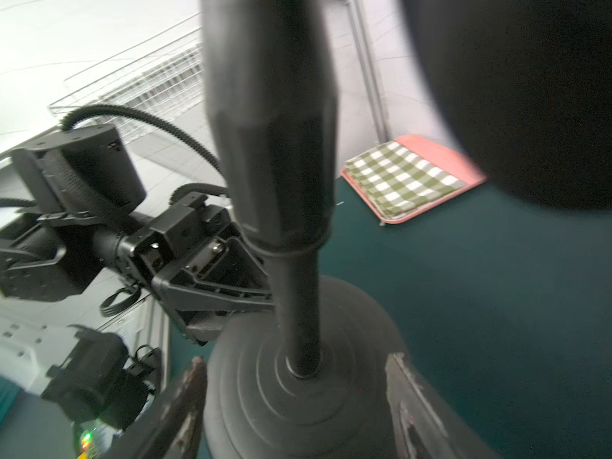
Q: How far is the point at 345,432 located from the point at 139,404? [centimetres] Leave out the unit.
A: 41.5
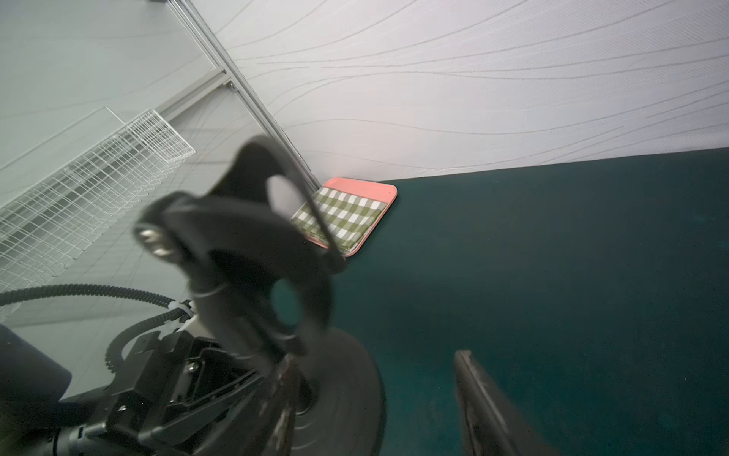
Q: How far is the point at 473,379 located from the point at 125,243? [centimetres] Leave out the unit.
A: 68.5
